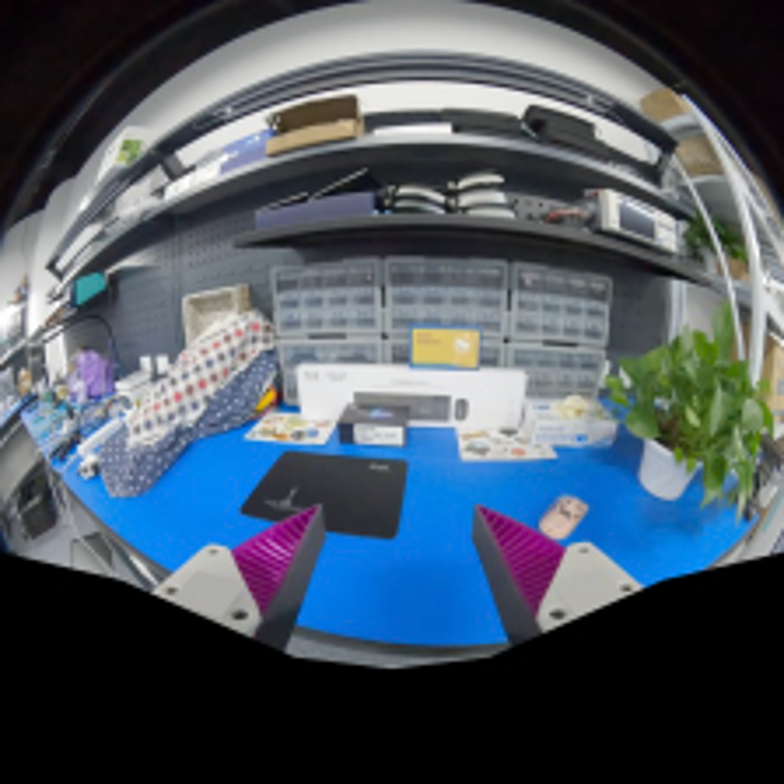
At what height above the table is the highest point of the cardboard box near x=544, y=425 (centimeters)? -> 7.1 cm.
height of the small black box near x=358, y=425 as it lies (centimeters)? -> 5.7 cm.
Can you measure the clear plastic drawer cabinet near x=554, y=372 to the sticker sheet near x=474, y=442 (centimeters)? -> 28.5 cm.
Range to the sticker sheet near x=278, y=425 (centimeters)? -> 73.5 cm.
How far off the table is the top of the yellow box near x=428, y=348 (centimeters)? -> 22.8 cm.
